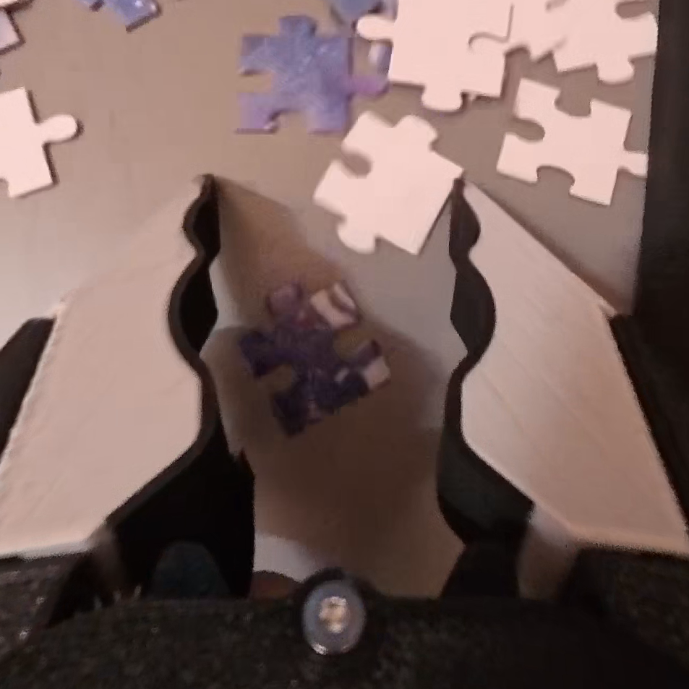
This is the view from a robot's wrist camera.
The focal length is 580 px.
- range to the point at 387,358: 6.0in
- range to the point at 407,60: 5.8in
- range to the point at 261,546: 6.0in
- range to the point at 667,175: 5.8in
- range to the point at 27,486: 2.8in
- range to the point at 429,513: 6.1in
